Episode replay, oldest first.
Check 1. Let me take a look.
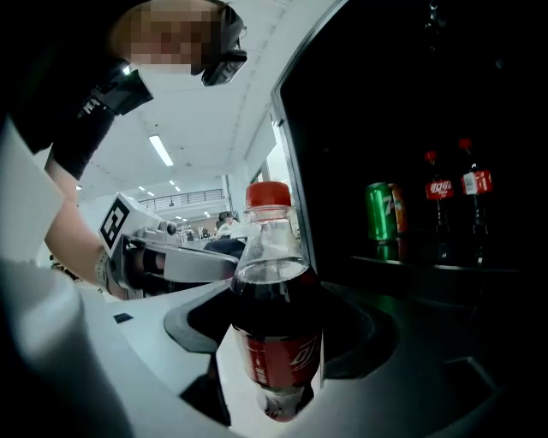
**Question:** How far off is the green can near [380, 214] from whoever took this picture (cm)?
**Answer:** 21 cm

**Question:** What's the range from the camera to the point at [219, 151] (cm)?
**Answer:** 316 cm

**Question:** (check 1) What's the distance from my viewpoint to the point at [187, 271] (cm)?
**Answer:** 11 cm

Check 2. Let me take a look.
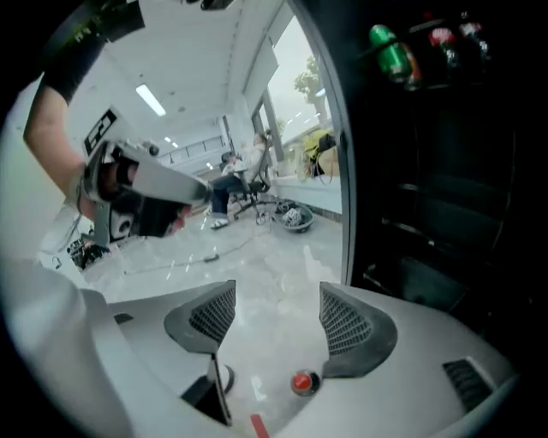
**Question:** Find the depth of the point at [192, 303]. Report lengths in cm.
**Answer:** 6 cm

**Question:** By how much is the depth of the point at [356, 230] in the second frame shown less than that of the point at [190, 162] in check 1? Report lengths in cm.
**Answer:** 286 cm

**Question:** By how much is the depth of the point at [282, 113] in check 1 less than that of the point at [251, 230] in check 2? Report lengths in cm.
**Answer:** 116 cm

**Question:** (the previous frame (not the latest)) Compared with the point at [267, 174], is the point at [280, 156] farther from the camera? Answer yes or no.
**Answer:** no

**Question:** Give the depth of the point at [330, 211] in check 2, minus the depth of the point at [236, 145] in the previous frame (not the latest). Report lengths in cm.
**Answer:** -183 cm

